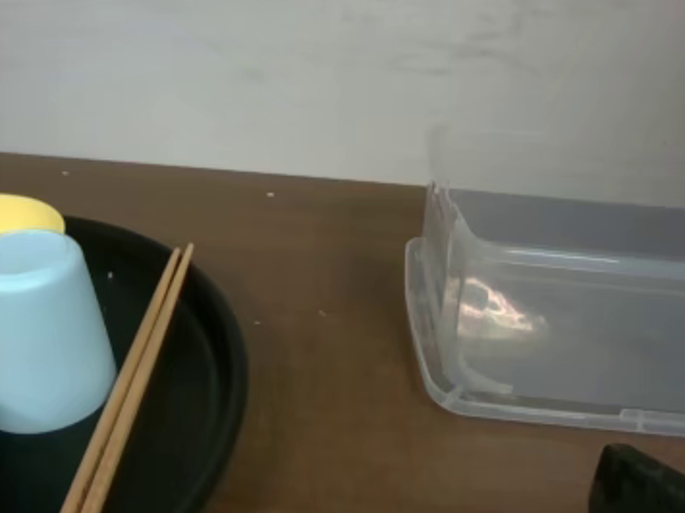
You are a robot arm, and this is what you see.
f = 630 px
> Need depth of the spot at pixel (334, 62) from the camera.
56.7cm
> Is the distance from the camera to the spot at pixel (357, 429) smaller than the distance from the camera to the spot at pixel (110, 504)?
no
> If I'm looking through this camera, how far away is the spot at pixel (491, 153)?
44.7cm
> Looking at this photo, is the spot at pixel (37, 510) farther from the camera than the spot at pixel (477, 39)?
no
